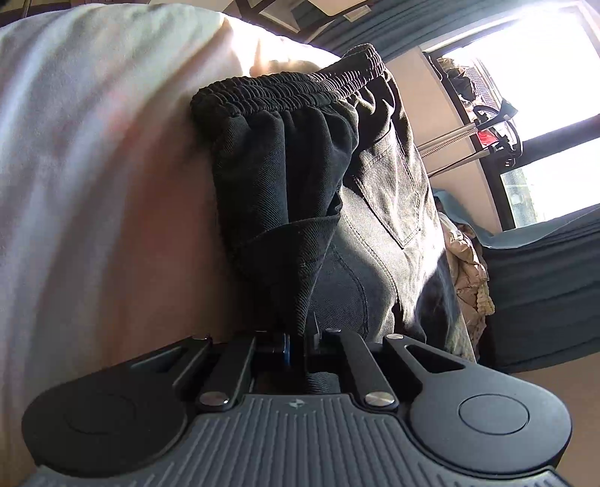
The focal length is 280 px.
Say whether the spot at (123, 178) is located less than 8 cm from the camera that shot this.
No.

Say the depth of the pale bed cover @ (94, 187).
11.7 cm.

Does the spot at (272, 63) lie beyond 50 cm of the camera?
No.

How much more distant from the viewpoint is the spot at (458, 223) than the beige padded jacket @ (469, 270)?
17.6 cm.

Tell me the distance from the camera to the spot at (370, 25).
122.2 cm.

